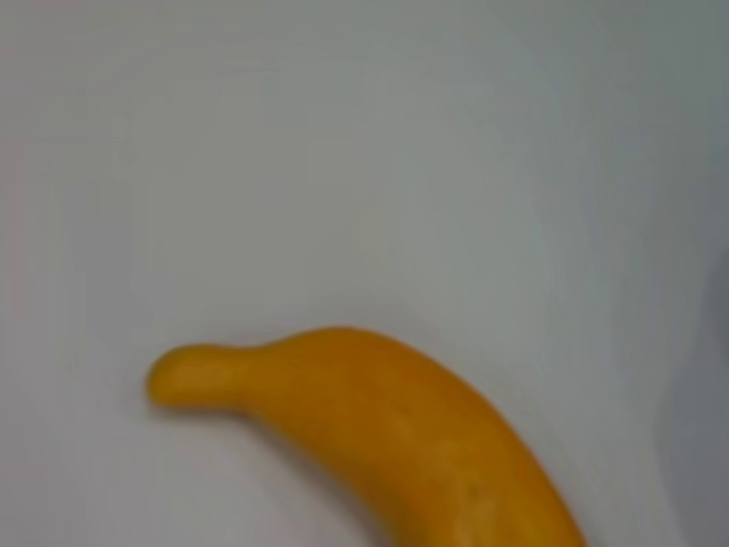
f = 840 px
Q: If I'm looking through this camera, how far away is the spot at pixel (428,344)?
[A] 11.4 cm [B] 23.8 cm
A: B
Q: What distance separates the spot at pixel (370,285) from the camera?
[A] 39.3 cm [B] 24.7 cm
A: B
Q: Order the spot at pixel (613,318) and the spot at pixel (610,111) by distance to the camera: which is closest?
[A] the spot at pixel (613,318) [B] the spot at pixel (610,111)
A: A
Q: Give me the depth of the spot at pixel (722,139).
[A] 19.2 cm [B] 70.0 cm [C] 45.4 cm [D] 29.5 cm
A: D
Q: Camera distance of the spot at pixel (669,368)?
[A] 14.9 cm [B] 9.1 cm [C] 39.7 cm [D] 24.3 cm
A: D
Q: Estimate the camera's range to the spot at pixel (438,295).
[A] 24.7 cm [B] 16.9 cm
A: A
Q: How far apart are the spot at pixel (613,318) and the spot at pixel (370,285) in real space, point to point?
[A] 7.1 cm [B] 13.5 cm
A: A
